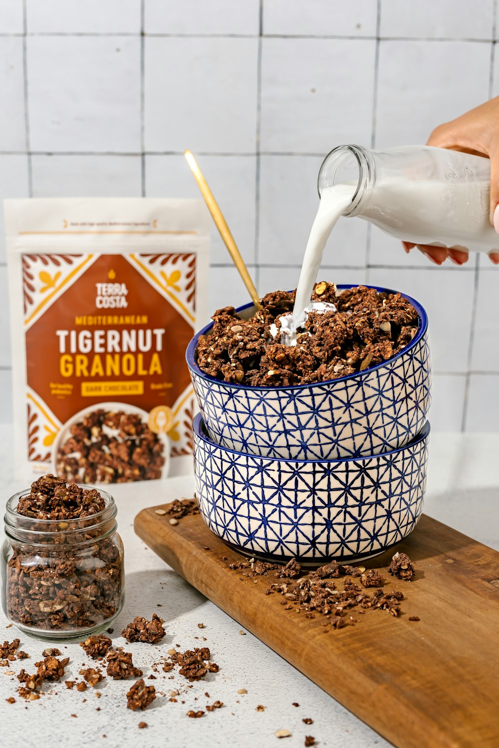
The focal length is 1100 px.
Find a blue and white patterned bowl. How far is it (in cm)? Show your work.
Pixel: (321, 406)
Edge pixels: (204, 420), (428, 395)
Size in the image = √((428 - 204)² + (420 - 395)²) = 225 px
Actual size ≈ 13.5 cm
Depth = focal length × actual size / size in the image = 1100 × 13.5 / 225 = 66.0 cm
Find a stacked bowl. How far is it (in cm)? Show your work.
Pixel: (314, 459)
Edge pixels: (197, 492), (428, 425)
Size in the image = √((428 - 197)² + (492 - 425)²) = 241 px
Actual size ≈ 14.6 cm
Depth = focal length × actual size / size in the image = 1100 × 14.6 / 241 = 66.6 cm
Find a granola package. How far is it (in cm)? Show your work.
Pixel: (106, 335)
Edge pixels: (99, 481), (110, 200)
Size in the image = √((110 - 99)² + (481 - 200)²) = 281 px
Actual size ≈ 22.5 cm
Depth = focal length × actual size / size in the image = 1100 × 22.5 / 281 = 88.1 cm
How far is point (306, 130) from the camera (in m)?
1.048
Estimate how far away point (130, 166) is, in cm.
105.5
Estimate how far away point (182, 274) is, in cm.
88.7
